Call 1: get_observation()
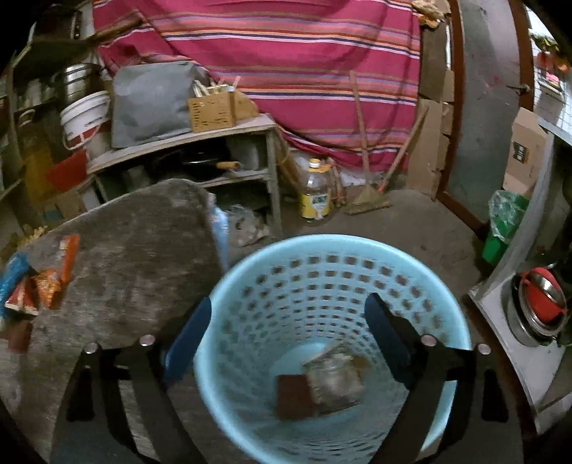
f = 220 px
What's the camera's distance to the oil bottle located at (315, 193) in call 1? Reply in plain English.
The depth of the oil bottle located at (315, 193) in call 1 is 104.8 cm.
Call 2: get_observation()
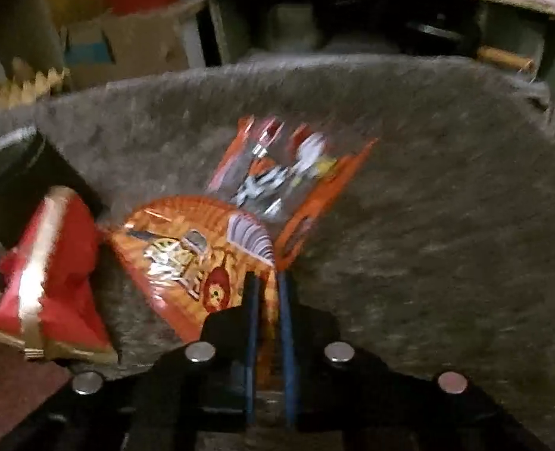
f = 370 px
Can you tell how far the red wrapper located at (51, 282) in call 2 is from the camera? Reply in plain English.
From where the picture was taken, the red wrapper located at (51, 282) in call 2 is about 14.6 cm away.
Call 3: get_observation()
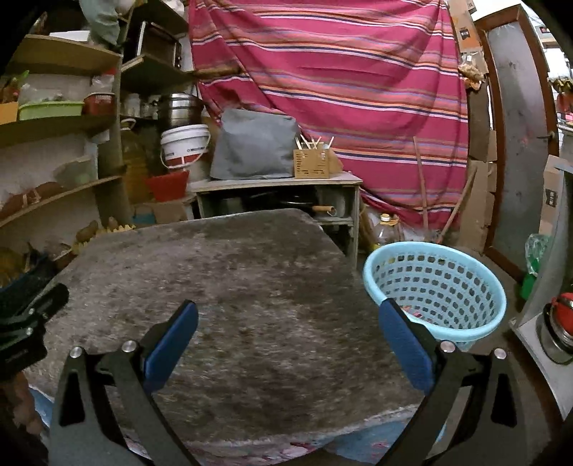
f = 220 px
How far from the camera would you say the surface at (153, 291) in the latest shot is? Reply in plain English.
The distance between the camera and the surface at (153, 291) in the latest shot comes out to 30.7 cm.
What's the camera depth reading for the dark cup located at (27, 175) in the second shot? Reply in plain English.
The estimated depth of the dark cup located at (27, 175) in the second shot from the camera is 18.2 cm.
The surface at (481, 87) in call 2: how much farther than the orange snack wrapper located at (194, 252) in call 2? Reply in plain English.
Behind the orange snack wrapper located at (194, 252) in call 2, at a greater camera distance, sits the surface at (481, 87) in call 2, by 12.5 cm.
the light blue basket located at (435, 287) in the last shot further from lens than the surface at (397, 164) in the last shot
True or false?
False.
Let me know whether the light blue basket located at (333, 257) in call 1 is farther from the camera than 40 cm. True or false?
False.
